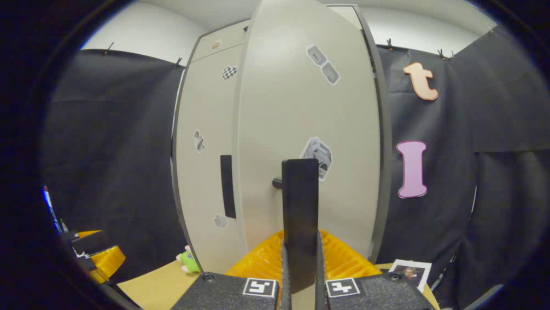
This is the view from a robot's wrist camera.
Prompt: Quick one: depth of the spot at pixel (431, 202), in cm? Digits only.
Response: 59.1

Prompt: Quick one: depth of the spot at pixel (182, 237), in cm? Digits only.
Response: 101.0

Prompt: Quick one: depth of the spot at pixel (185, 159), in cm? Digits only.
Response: 42.5

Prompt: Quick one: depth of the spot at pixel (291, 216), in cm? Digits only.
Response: 11.3

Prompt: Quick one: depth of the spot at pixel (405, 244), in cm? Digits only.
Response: 63.7

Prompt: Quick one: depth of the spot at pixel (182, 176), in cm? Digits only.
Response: 43.2

